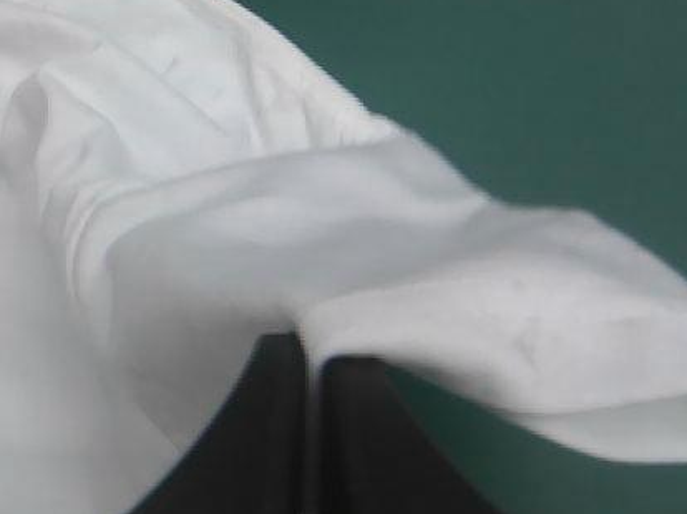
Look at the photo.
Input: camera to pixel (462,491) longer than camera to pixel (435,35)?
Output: No
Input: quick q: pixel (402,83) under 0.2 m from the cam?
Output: No
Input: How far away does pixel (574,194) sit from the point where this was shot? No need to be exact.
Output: 0.30 m
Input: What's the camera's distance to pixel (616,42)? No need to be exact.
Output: 0.31 m
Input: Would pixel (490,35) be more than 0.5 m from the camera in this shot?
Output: No
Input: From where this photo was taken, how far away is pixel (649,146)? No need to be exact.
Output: 0.30 m
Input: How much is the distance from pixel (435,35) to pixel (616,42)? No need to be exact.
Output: 0.07 m
